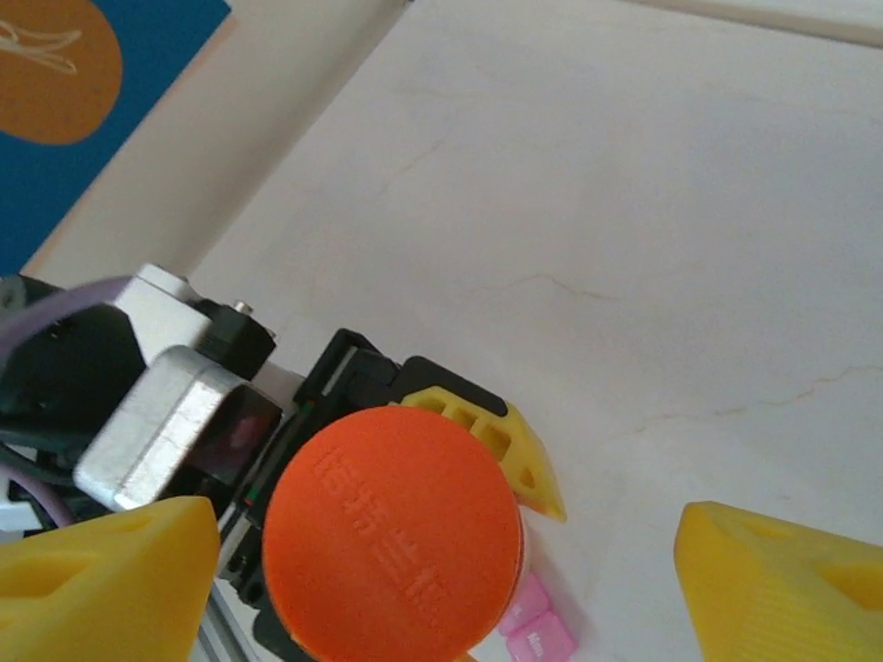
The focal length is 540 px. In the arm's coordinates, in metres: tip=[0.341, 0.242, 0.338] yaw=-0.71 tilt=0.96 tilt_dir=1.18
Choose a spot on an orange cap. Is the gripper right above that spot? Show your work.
Orange cap: pixel (393, 534)
Going straight down, the gripper lands at: (457, 526)
Offset right in the picture ≈ -0.011 m
Offset up in the picture ≈ -0.001 m
Picture right, in the arm's axes = (cos(yaw), sin(yaw)) = (cos(-0.71), sin(-0.71)) = (0.758, -0.652)
Picture up, in the arm's axes = (-sin(yaw), cos(yaw)) = (0.652, 0.758)
Move = offset right × picture right + offset up × picture up = -0.011 × (0.758, -0.652) + (-0.001) × (0.652, 0.758) = (-0.009, 0.006) m
New position = tip + move = (0.341, 0.242) + (-0.009, 0.006) = (0.332, 0.248) m
Length of the move = √((-0.009)² + 0.006²) = 0.011 m
Lined up (within 0.02 m)? 0.011 < 0.02, so yes
